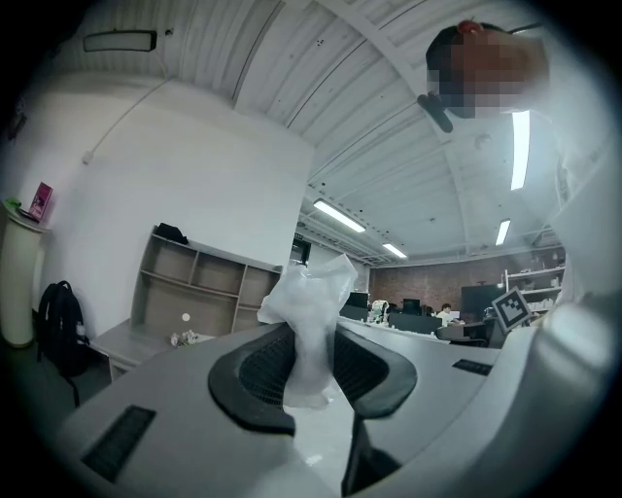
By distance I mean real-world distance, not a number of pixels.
> Let me check the distance from the point at (382, 313) to the point at (266, 292).
approx. 322 cm
> Who's farther from the camera here, the point at (259, 144) or the point at (313, 307)?
the point at (259, 144)
> Between the point at (315, 195) and the point at (266, 292), which is at greater depth?
the point at (315, 195)
> Depth of the point at (382, 313) from the viewer?
approx. 322 cm
> The point at (231, 186) — depth?
approx. 102 cm
> Compute the depth of the point at (409, 282) in camera coordinates.
approx. 465 cm
